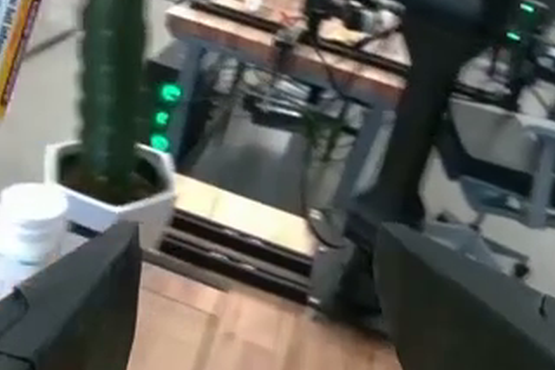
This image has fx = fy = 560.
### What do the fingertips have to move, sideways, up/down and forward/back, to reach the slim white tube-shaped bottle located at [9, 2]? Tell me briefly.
You'd move 7.4 cm to the left, 4.0 cm up and 7.9 cm forward.

